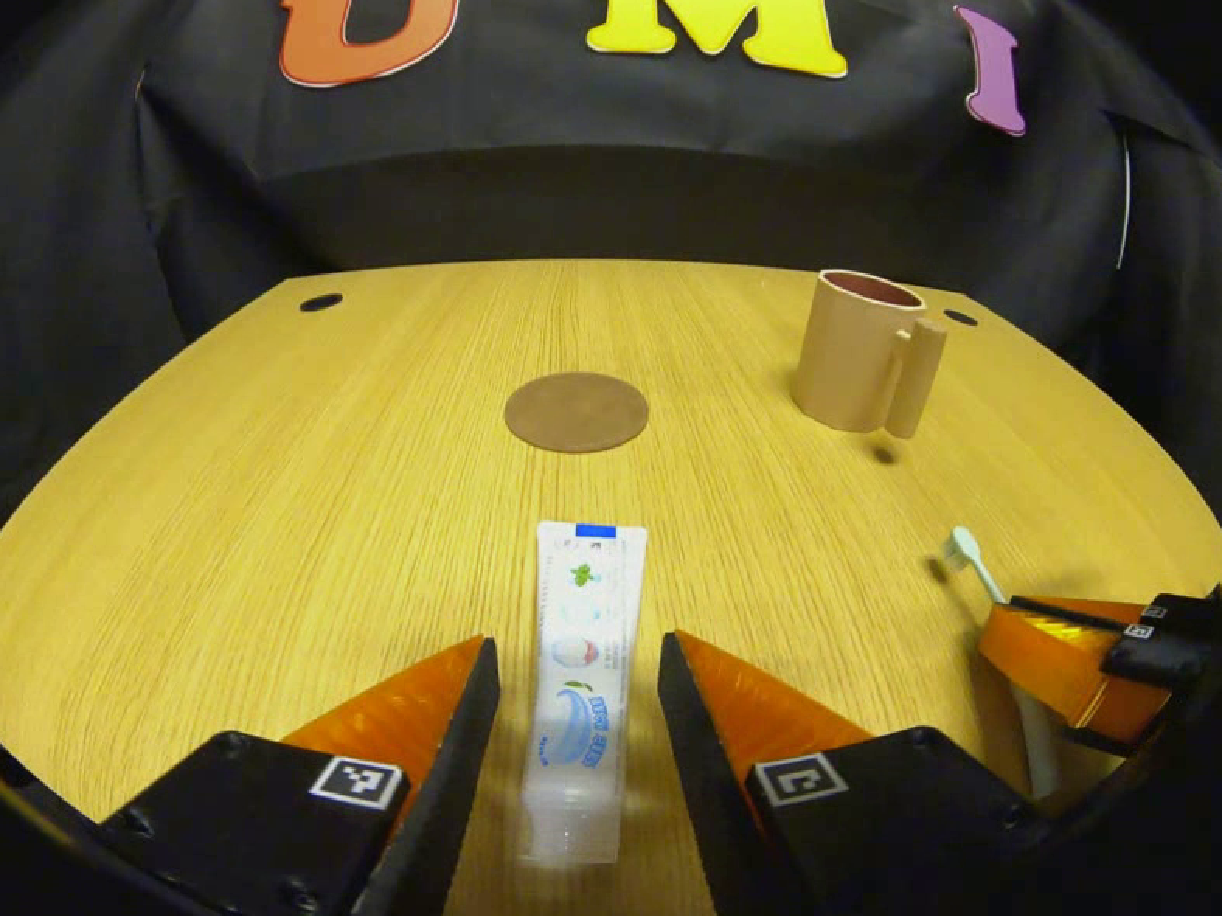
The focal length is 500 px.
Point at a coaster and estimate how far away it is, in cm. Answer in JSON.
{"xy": [575, 410], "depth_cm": 30.3}
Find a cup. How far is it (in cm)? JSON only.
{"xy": [862, 348], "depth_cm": 25.5}
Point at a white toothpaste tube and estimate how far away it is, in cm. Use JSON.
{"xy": [583, 682], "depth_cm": 14.0}
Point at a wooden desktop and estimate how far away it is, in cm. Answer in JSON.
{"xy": [249, 496], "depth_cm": 23.3}
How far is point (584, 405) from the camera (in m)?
0.307
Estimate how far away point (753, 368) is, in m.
0.353
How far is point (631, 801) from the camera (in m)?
0.121
